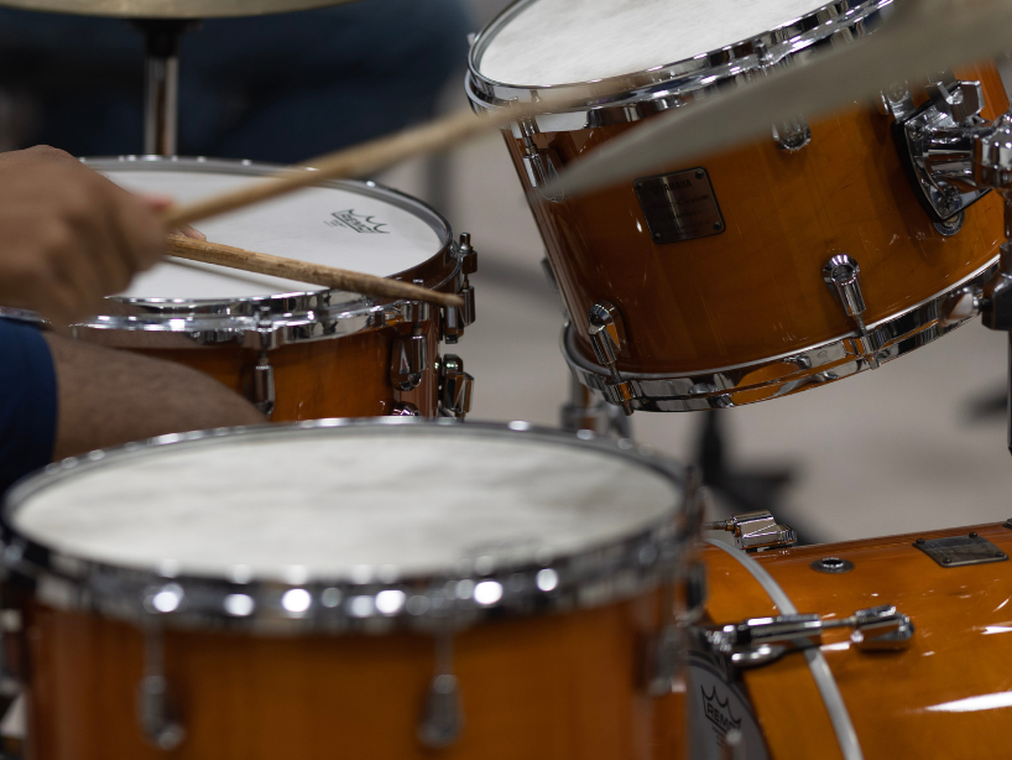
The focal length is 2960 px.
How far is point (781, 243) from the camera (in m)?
1.96
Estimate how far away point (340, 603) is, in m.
1.45
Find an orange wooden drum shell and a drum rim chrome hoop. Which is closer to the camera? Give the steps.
Orange wooden drum shell: pixel (761, 245), depth ~ 196.2 cm
Drum rim chrome hoop: pixel (337, 594), depth ~ 145.4 cm
Depths: 145.4 < 196.2
Closer: drum rim chrome hoop
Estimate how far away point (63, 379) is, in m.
1.77
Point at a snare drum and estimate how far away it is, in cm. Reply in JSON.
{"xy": [298, 315], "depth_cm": 189.4}
